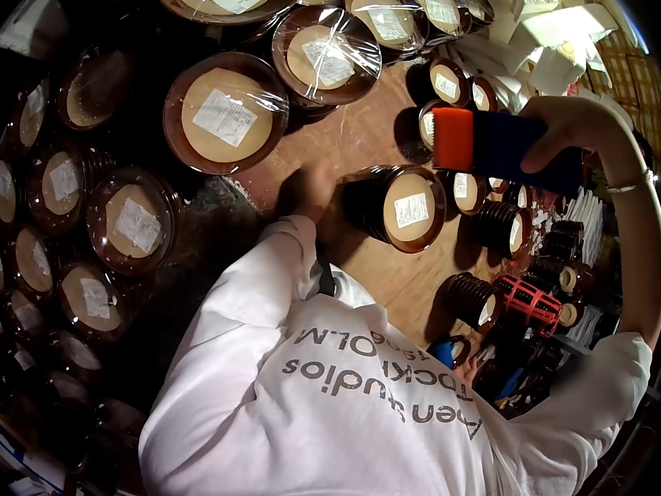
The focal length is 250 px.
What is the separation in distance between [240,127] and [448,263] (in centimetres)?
71.6

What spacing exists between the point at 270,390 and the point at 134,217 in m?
0.288

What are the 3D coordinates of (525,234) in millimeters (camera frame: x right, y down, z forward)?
(590, -41, 597)

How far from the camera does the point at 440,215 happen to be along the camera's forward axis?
0.435 m

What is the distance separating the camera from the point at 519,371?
90.2 cm

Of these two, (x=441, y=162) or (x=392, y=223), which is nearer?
(x=441, y=162)

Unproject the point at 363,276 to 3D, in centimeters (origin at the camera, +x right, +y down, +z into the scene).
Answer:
(8.4, 7.2, 64.7)

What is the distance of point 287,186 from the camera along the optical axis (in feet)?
1.642

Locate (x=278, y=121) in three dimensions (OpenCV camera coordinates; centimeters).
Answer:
(-6.1, -15.4, 27.7)

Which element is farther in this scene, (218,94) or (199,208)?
(199,208)

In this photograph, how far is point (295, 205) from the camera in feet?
1.551

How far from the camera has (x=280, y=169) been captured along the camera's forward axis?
501 mm

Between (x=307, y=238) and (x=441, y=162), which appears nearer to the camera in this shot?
(x=441, y=162)

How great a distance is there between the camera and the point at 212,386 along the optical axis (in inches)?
6.21

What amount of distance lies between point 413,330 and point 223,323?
0.739 meters

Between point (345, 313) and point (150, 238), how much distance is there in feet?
0.902

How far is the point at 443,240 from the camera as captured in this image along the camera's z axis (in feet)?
2.373

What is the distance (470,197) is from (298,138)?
0.501 metres

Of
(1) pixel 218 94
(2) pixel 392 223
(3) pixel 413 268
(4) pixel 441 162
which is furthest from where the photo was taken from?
(3) pixel 413 268

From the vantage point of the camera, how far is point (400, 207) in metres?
0.434

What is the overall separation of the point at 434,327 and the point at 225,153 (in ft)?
2.691

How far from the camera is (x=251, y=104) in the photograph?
0.272 meters

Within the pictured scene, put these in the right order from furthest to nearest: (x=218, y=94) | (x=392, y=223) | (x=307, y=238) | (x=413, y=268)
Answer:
(x=413, y=268) → (x=392, y=223) → (x=307, y=238) → (x=218, y=94)
